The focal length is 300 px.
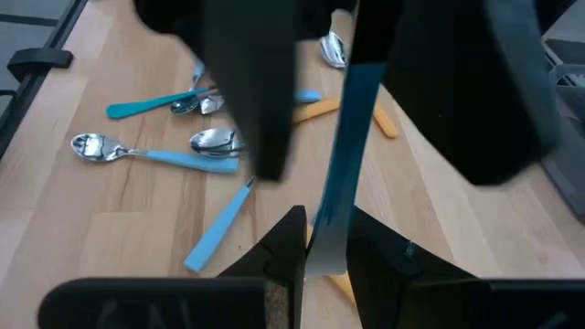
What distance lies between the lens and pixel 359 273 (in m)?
0.08

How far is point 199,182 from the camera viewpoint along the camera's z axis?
0.29 meters

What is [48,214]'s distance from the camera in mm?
247

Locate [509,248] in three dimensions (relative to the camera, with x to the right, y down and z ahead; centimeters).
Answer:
(21.8, 8.4, 29.7)

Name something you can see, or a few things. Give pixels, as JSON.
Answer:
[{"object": "blue-handled utensil", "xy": [340, 169]}]

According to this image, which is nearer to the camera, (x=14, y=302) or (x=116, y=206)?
(x=14, y=302)

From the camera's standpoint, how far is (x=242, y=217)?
0.27 m

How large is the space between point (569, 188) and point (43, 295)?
1.712 ft

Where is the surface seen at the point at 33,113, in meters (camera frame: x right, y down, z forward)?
(-0.268, -0.053, 0.300)

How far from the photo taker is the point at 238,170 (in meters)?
0.30

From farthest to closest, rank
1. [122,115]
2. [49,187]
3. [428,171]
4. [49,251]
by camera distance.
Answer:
[428,171], [122,115], [49,187], [49,251]

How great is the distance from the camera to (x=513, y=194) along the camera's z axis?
339 mm

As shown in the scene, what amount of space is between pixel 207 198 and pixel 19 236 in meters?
0.15

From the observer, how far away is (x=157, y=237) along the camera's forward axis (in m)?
0.25

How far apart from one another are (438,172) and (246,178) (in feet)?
0.71

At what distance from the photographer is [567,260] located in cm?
30.0

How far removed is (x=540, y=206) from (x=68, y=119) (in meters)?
0.53

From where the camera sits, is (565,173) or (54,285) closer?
(54,285)
